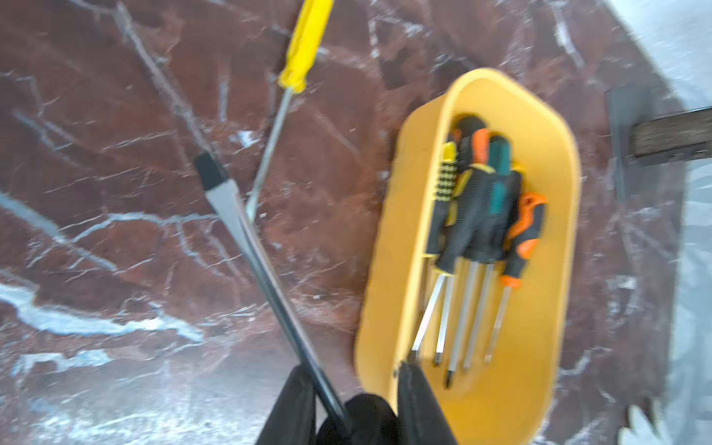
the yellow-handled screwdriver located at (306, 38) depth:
21 centimeters
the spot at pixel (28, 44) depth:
15 centimeters
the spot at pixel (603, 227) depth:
44 centimeters
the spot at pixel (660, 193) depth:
54 centimeters
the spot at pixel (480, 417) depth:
28 centimeters
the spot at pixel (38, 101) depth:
16 centimeters
